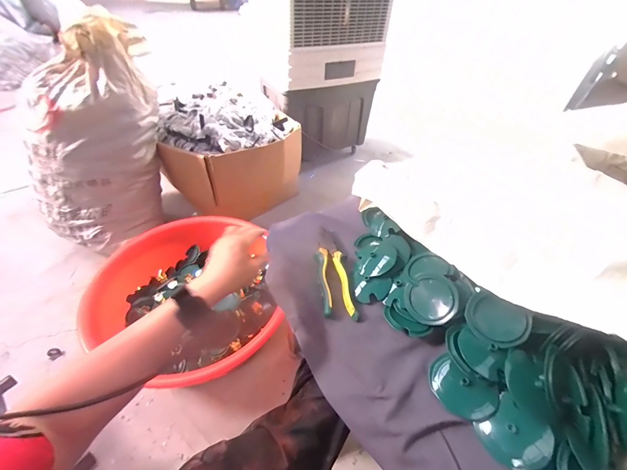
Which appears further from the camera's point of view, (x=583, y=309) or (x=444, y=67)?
(x=444, y=67)

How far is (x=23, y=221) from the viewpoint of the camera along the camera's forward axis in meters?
1.24

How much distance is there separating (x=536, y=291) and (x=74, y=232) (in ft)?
4.19

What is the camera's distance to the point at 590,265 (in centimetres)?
37.0

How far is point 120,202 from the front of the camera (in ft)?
3.32

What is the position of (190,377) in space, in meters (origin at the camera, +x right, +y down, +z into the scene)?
(-0.289, 0.336, 0.679)

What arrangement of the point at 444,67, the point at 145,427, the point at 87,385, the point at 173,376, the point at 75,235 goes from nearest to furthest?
1. the point at 87,385
2. the point at 173,376
3. the point at 145,427
4. the point at 75,235
5. the point at 444,67

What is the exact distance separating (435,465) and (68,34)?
3.951 feet

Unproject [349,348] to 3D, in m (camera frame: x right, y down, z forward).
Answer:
(0.054, 0.172, 0.435)

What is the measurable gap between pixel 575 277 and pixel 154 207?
122.4cm

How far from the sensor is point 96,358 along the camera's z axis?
327 mm

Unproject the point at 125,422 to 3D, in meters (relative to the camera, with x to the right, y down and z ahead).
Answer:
(-0.502, 0.502, 0.770)

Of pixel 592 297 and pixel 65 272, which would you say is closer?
pixel 592 297

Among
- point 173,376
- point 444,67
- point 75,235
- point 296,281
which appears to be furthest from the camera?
point 444,67

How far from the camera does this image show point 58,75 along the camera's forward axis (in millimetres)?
850

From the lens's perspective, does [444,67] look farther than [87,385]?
Yes

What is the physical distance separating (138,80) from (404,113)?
4.536ft

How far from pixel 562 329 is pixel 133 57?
136.8 centimetres

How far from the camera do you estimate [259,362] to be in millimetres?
872

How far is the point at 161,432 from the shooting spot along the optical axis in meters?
0.77

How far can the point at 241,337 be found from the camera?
2.666 ft

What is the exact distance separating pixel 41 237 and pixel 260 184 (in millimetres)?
970

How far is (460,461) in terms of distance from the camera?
1.097ft
